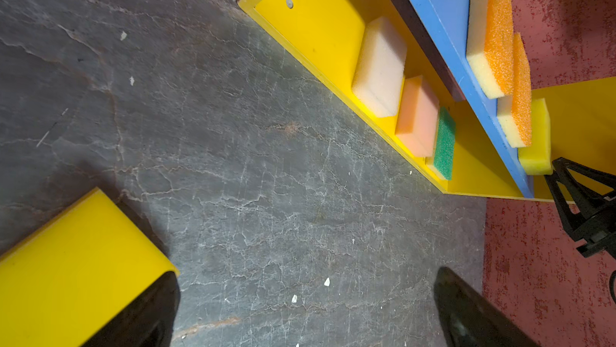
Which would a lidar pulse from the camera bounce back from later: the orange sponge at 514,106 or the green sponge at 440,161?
the green sponge
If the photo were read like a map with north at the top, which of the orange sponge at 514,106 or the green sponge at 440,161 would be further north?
the orange sponge
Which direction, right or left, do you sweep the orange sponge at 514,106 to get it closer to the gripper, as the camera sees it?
left
